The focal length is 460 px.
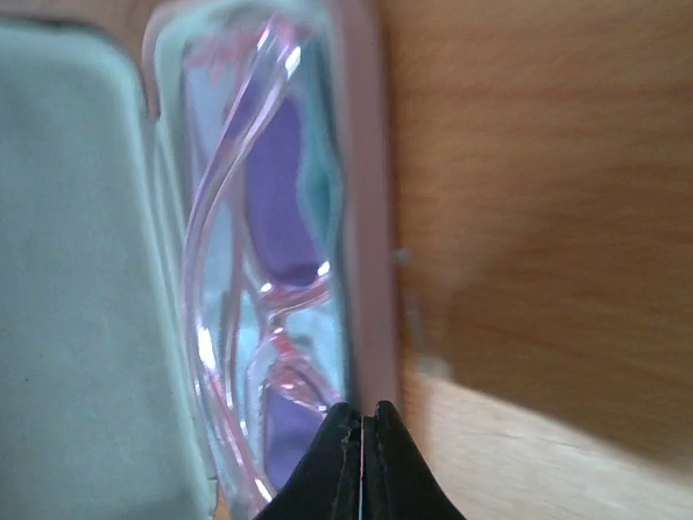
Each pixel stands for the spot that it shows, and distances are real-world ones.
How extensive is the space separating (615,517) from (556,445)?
16 millimetres

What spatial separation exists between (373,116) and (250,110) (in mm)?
32

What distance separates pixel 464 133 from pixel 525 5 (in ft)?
0.073

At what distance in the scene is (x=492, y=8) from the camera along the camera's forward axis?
75mm

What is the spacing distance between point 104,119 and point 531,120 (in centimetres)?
13.6

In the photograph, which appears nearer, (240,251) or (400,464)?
(400,464)

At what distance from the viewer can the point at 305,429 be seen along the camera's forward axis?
12.1 centimetres

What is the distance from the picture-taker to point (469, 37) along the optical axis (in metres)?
0.078

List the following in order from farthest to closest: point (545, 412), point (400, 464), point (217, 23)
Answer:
point (217, 23) > point (545, 412) > point (400, 464)

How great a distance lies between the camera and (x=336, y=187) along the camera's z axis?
3.74 inches

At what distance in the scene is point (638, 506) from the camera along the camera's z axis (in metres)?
0.080

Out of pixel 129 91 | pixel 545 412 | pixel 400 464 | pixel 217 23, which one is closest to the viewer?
pixel 400 464

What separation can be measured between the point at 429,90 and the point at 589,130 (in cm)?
3.0

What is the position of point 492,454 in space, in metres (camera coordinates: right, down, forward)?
(0.032, 0.043, 0.099)

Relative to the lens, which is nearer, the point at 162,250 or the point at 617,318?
the point at 617,318

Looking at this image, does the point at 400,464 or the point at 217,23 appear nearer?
the point at 400,464

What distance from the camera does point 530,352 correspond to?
0.086 m

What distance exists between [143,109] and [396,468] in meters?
0.136

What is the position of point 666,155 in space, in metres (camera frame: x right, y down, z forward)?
(0.046, -0.015, 0.064)

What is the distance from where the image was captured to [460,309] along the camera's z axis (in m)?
0.094

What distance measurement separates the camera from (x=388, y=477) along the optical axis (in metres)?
0.062

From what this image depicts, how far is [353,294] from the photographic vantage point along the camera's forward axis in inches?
3.97

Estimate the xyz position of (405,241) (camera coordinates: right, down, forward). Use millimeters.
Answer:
(13, -4, 99)
